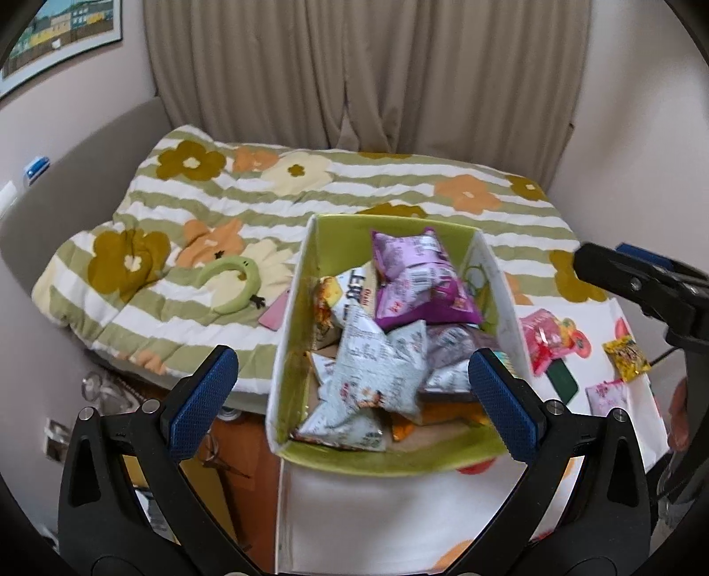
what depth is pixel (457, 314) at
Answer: Roughly 302 mm.
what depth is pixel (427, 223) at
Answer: Roughly 404 mm.
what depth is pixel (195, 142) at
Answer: Roughly 937 mm.
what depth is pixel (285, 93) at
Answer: Roughly 1078 mm.
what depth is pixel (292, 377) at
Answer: Roughly 264 mm.
